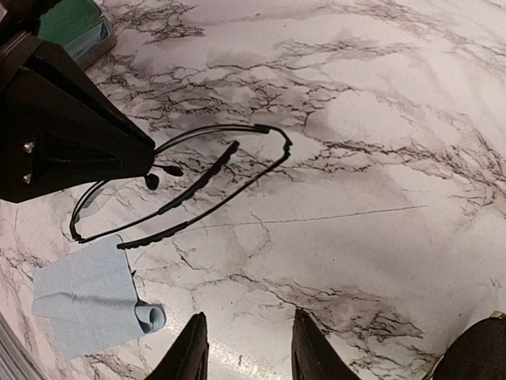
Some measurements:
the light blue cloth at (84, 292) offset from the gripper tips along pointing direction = 0.073 meters
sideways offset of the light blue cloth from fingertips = left 0.137 meters
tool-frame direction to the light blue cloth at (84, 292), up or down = down
